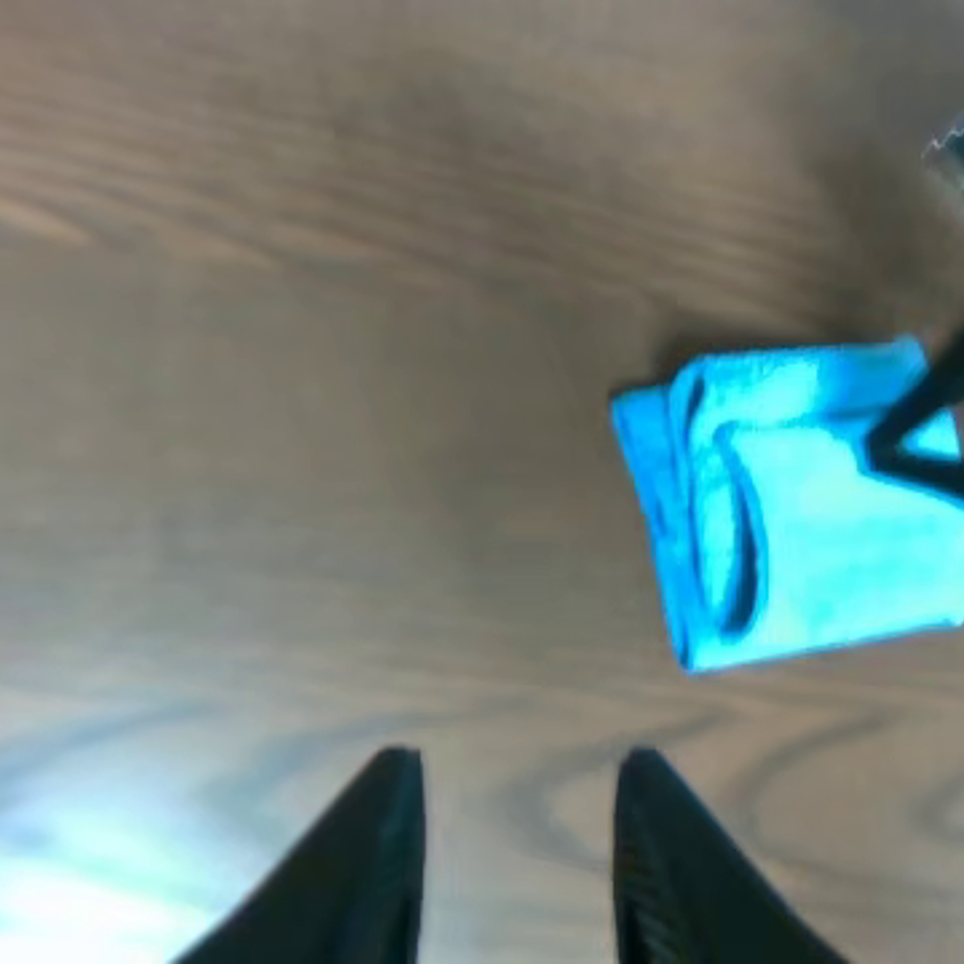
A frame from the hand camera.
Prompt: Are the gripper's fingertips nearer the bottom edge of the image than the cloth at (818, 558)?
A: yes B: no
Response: A

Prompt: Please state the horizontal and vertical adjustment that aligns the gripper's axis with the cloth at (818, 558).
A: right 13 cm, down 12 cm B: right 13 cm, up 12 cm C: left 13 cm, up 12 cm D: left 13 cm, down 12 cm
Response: A

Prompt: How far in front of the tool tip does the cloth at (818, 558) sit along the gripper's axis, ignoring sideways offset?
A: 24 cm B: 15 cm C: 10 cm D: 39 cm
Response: A

